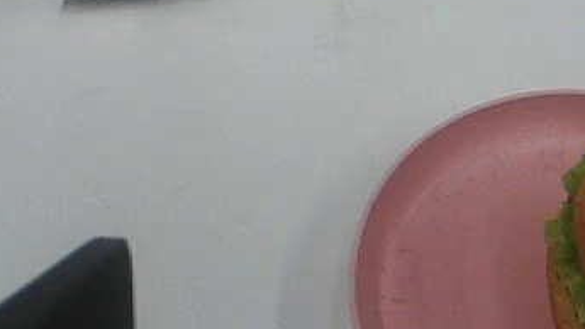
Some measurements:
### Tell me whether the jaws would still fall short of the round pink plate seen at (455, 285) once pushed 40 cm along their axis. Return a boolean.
False

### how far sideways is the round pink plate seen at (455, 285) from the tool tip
Right by 31 mm

